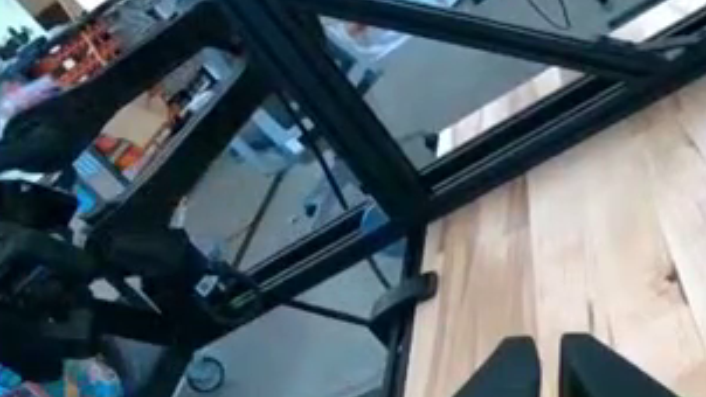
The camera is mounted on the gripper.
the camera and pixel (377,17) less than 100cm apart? Yes.
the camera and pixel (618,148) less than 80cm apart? Yes.
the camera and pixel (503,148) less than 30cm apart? No.
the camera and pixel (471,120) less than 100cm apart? Yes.
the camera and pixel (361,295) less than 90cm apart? Yes.
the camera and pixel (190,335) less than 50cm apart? No.
